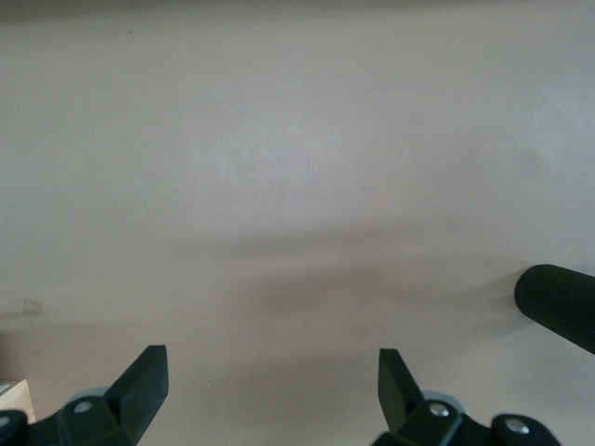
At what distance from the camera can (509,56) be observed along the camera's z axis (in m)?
0.549

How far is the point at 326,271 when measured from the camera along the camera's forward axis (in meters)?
0.573

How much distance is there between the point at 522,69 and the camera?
552 millimetres

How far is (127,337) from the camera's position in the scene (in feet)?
1.878

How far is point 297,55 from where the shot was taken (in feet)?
1.766

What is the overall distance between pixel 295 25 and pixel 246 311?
446mm

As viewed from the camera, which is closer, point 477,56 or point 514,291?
point 477,56

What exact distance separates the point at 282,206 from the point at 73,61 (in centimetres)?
37.6

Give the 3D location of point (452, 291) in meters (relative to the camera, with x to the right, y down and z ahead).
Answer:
(0.248, 0.109, 0.584)

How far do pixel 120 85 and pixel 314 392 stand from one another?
0.571m

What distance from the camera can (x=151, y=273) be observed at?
22.18 inches

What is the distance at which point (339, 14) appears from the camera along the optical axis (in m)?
0.534

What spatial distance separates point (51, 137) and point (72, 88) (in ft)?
0.265

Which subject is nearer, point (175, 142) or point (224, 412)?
point (175, 142)

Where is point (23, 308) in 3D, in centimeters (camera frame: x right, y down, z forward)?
(-43.6, 13.3, 56.2)

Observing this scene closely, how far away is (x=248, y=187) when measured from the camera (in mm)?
556

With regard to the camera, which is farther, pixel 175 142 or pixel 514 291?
pixel 514 291

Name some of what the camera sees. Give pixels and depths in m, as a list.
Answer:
- black ribbed cylinder (557, 304): 0.500 m
